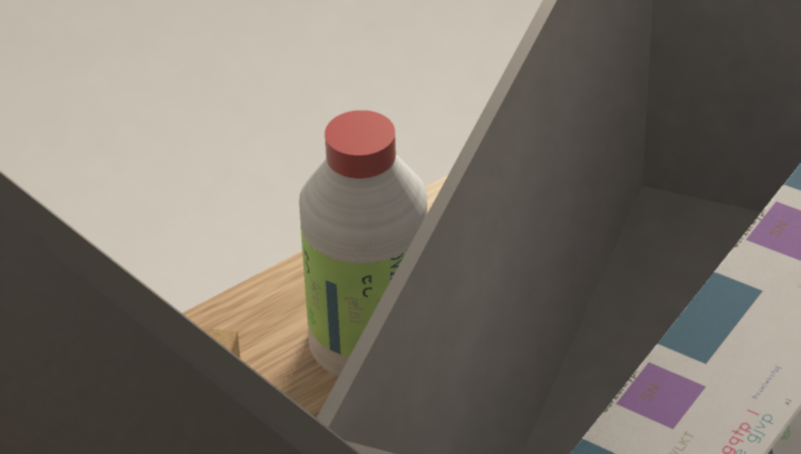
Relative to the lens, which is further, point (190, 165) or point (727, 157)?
point (190, 165)

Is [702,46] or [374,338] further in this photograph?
[702,46]

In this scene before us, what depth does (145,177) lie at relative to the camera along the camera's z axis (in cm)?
212.5

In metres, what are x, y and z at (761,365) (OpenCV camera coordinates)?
(0.126, 0.048, 0.835)

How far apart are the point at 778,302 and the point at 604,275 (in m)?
0.266

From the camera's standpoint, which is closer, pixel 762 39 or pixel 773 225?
pixel 773 225

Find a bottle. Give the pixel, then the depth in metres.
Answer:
(354,230), 1.015 metres

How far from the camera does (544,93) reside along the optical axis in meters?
0.928

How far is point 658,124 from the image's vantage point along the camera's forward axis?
3.719 ft

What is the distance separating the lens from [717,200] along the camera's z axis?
1.151m

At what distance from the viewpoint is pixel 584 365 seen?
1.072m

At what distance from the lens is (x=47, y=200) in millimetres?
2106

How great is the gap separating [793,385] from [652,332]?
0.262 meters

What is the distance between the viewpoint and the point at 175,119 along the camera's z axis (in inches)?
86.01

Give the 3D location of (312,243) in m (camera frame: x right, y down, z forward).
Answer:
(-0.038, 0.007, 1.031)

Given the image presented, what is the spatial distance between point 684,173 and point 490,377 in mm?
241

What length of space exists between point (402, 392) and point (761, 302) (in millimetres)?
135

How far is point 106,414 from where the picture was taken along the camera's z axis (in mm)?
519
